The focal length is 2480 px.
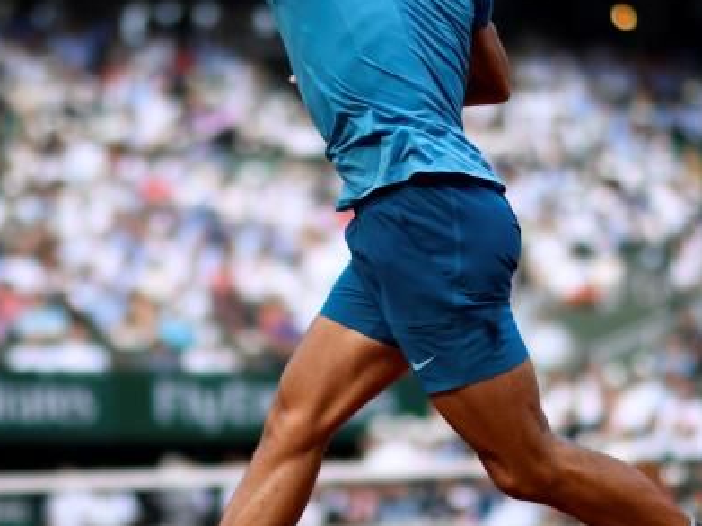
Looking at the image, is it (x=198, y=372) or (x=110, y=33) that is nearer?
(x=198, y=372)

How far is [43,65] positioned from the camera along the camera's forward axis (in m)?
30.4

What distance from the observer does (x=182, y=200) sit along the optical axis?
95.4 feet

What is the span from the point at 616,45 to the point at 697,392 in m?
7.80

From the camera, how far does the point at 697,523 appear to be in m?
6.50

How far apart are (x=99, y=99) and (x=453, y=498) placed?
739 cm

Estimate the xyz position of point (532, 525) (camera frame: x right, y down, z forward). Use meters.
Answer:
(1.82, 2.64, 24.87)

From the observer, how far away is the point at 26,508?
24.5m

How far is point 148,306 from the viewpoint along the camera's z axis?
1075 inches

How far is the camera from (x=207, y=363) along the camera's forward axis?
87.7 ft

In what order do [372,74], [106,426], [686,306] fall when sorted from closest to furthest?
[372,74]
[106,426]
[686,306]

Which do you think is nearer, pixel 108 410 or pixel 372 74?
pixel 372 74

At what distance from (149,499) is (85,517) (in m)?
1.30

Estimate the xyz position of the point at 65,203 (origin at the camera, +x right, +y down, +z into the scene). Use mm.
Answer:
(-3245, -673, 28126)

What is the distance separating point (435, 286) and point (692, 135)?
27.7m

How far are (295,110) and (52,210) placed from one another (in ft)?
14.8

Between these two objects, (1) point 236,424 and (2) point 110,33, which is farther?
(2) point 110,33

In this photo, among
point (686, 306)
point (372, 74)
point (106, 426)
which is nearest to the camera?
point (372, 74)

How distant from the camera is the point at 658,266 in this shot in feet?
102

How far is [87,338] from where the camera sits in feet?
87.6

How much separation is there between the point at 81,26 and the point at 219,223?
147 inches

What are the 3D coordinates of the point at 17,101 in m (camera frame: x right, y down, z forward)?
(-4.00, -1.93, 29.64)

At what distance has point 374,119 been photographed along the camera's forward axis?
20.3 feet
